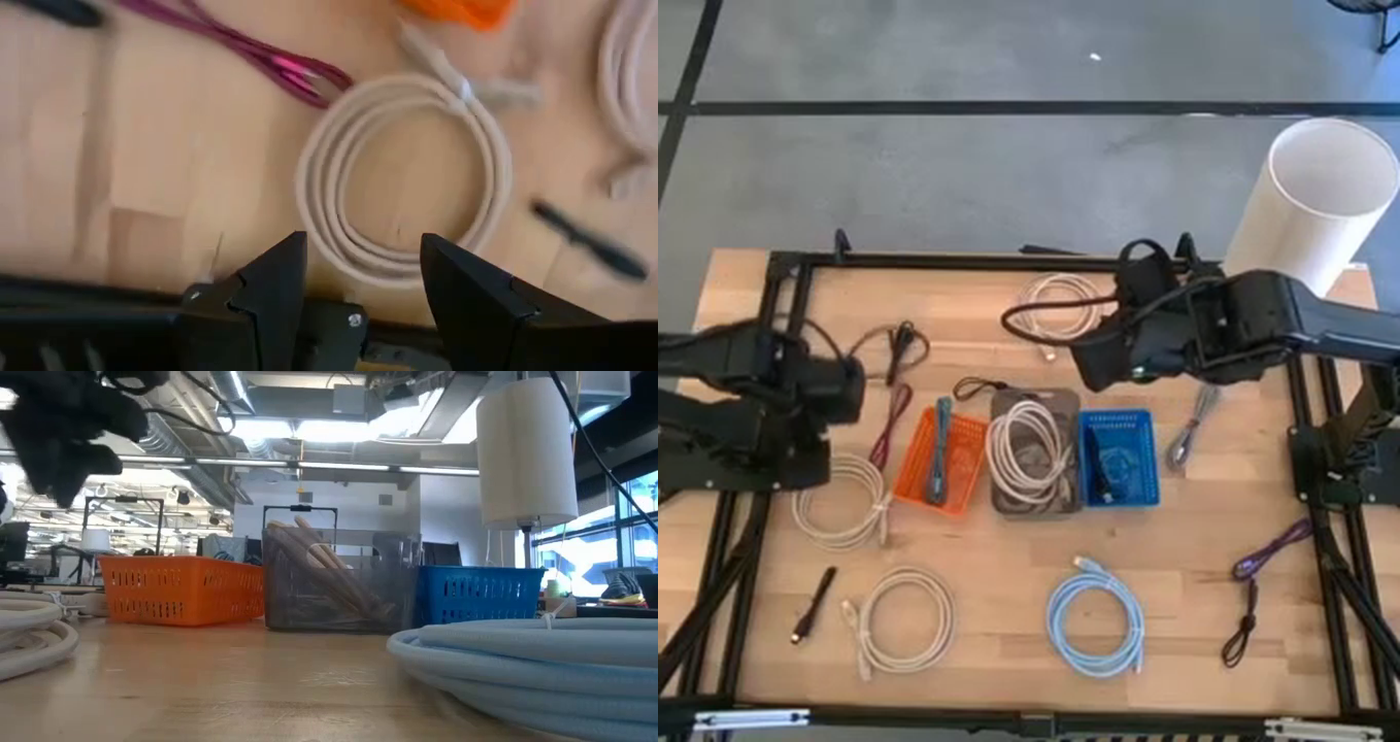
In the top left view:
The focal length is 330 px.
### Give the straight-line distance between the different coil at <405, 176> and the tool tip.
5.2 in

